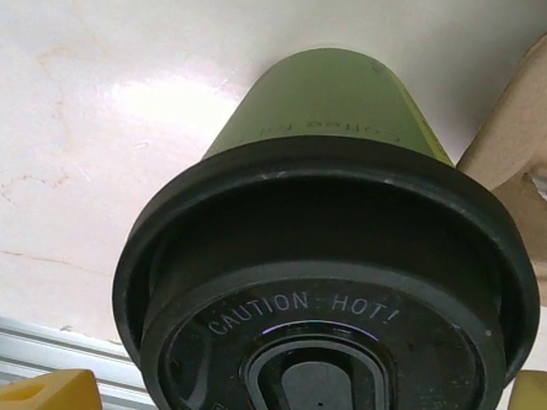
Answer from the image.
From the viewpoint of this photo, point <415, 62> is 6.9 in away.
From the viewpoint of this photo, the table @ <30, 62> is 7.5 in away.
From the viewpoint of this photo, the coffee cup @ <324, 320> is 3.2 in away.
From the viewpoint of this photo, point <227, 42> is 7.0 in away.
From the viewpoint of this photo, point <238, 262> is 3.0 in away.
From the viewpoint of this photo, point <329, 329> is 3.2 in away.
